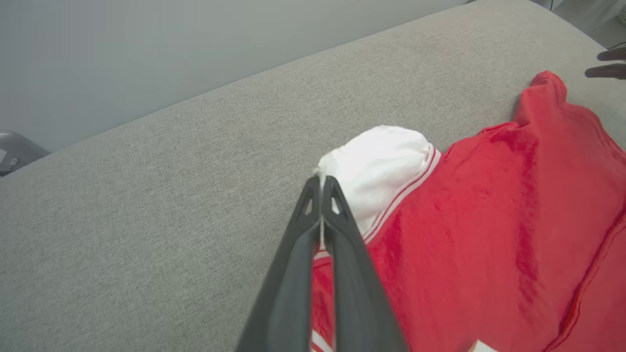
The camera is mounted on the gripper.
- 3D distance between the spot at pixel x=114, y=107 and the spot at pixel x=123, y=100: 1.0 inches
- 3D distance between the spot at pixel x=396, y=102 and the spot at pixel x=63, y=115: 22.7 inches
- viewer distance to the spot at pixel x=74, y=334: 6.7 inches
